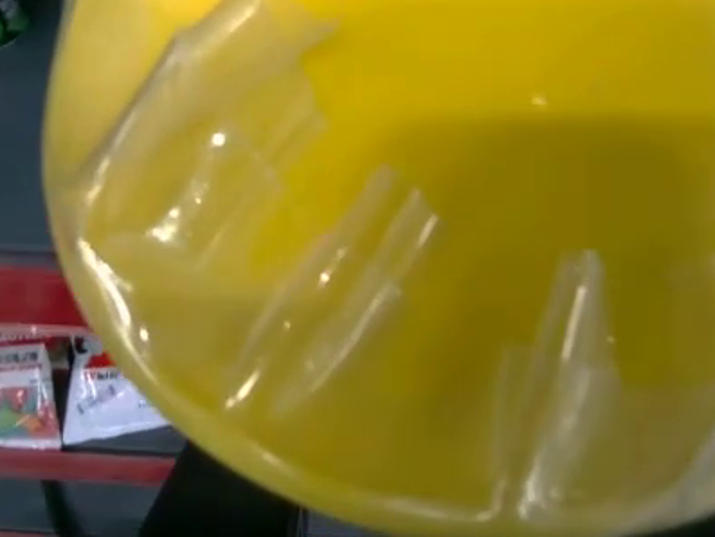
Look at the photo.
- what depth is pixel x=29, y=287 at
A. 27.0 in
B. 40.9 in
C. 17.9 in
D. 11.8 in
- D
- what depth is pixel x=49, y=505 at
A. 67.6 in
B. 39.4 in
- B
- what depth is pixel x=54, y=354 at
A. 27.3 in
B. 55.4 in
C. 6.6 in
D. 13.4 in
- A
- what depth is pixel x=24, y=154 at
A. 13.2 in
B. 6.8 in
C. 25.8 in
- A
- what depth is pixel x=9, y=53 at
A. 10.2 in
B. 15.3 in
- B
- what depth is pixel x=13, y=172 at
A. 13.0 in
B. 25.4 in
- A
